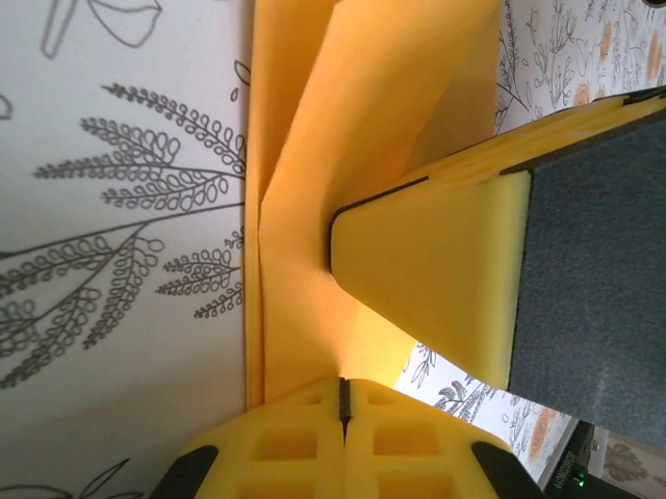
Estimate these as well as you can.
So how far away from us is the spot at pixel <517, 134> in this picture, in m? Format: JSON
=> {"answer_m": 0.089}
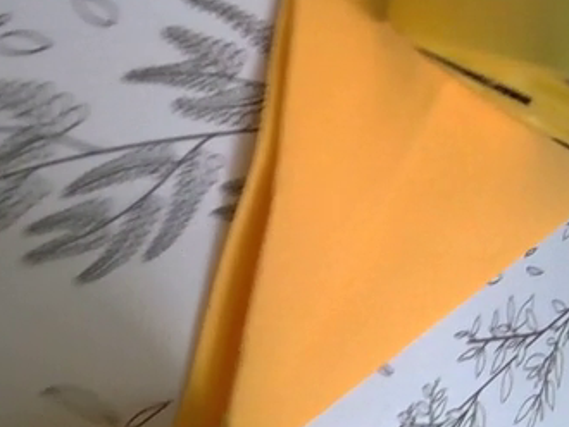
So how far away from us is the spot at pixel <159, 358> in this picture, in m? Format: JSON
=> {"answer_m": 0.090}
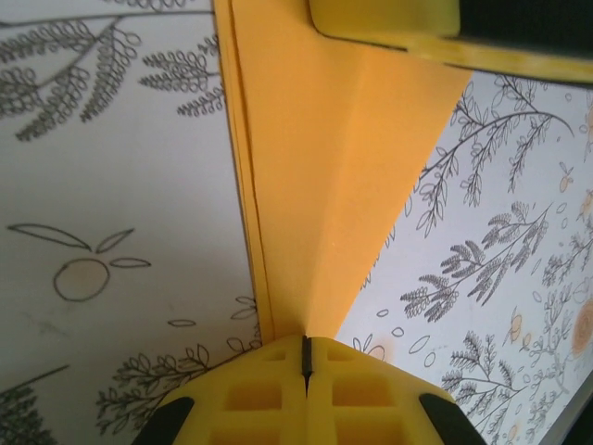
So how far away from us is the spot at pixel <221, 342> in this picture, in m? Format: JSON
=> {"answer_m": 0.082}
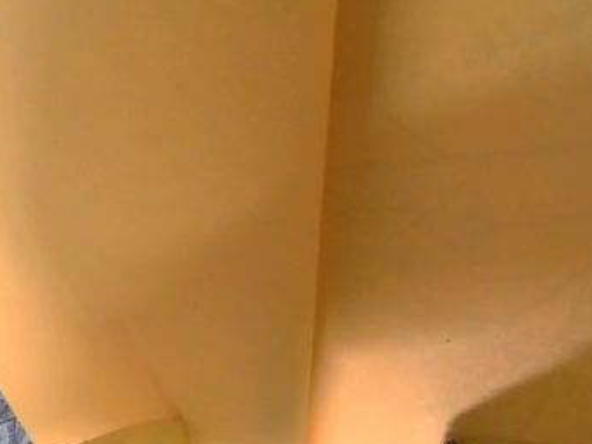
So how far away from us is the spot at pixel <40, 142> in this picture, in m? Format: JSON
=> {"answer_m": 0.092}
